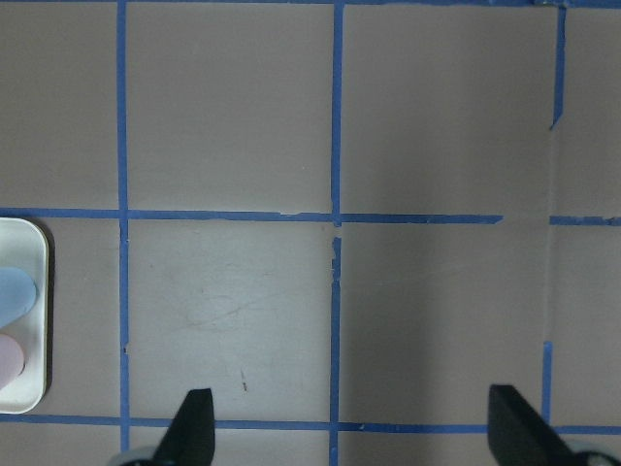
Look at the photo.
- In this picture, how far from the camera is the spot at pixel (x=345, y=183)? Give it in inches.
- Depth: 19.8 in.
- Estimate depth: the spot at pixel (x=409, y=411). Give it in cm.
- Roughly 51.3 cm from the viewpoint.
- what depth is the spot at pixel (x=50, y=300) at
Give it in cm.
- The spot at pixel (x=50, y=300) sits about 51.3 cm away.
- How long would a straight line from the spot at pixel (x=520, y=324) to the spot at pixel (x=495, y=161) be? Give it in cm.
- It's about 18.5 cm.
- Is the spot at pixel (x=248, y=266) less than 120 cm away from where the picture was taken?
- Yes
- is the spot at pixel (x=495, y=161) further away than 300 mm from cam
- Yes
